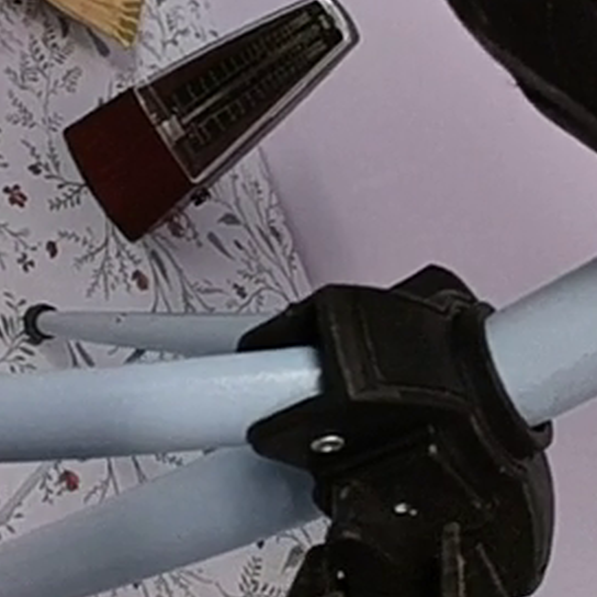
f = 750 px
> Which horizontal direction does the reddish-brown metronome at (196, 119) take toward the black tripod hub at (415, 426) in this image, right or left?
right
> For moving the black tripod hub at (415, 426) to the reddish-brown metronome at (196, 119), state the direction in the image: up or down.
up
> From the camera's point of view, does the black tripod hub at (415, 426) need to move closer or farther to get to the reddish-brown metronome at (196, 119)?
farther
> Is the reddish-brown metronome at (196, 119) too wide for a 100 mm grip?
nope
